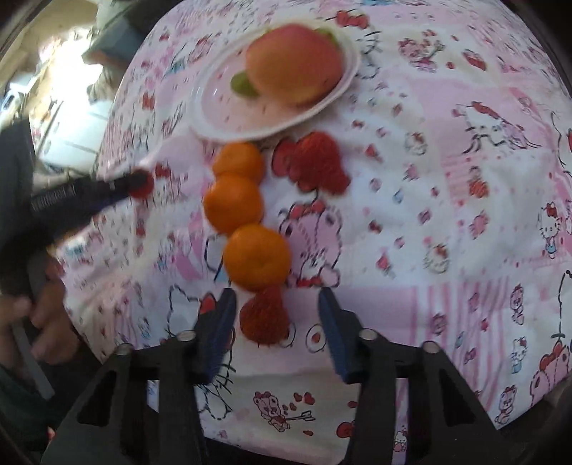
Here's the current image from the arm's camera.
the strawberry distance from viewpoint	12.0 cm.
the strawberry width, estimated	3.0 cm.
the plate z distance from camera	21.4 cm.
